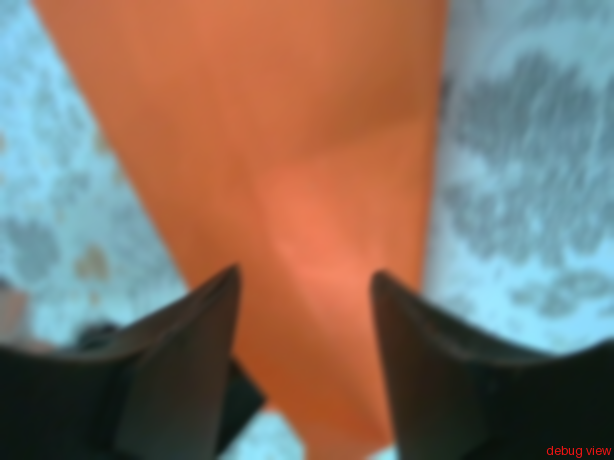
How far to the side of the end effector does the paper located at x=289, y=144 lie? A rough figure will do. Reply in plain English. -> Measured sideways from the fingers, the position of the paper located at x=289, y=144 is 0.01 m to the left.
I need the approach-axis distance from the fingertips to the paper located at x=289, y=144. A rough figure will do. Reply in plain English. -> Ignoring sideways offset, the paper located at x=289, y=144 is ahead of the fingertips along the approach axis by 0.12 m.
